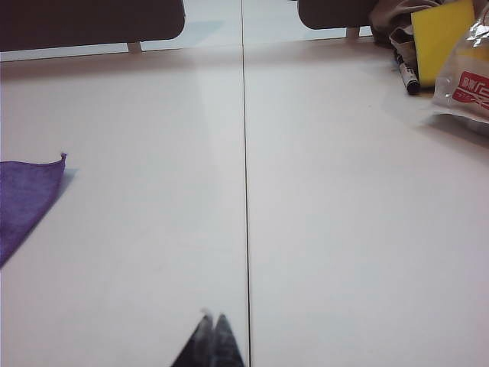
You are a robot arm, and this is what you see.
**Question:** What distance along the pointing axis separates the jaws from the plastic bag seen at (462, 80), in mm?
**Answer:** ~296 mm

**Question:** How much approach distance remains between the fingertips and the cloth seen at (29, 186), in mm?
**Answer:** ~216 mm

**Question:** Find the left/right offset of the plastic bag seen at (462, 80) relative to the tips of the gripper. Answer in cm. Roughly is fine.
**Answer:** right 22 cm

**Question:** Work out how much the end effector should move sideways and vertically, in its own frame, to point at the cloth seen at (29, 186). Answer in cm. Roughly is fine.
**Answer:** left 21 cm / down 10 cm

